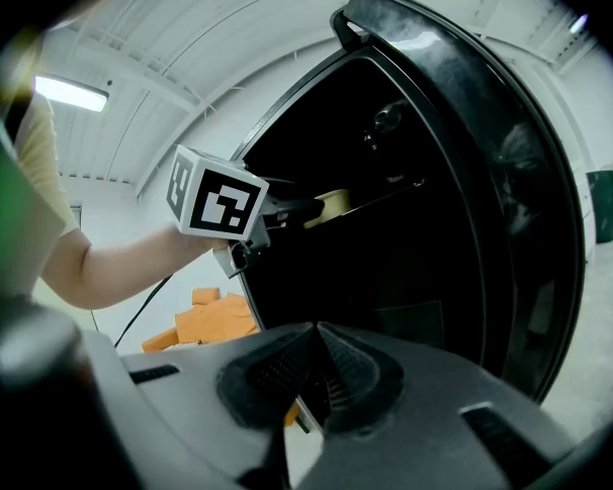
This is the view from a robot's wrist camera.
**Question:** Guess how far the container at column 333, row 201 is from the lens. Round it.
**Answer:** 0.24m

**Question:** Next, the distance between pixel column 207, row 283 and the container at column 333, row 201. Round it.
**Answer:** 1.49m

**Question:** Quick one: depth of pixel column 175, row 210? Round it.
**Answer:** 0.11m

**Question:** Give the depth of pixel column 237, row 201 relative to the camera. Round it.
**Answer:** 0.13m

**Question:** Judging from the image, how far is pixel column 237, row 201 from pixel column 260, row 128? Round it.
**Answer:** 0.13m

